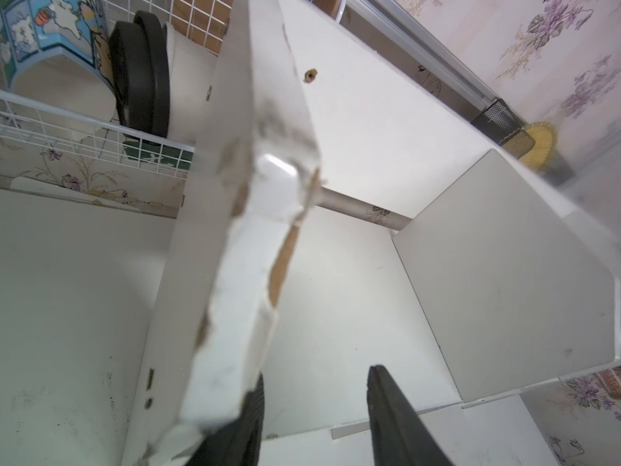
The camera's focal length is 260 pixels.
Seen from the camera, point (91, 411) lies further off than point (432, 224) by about 49 millimeters.
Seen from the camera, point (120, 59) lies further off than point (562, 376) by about 34 millimeters.
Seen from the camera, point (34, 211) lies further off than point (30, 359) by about 77 millimeters.
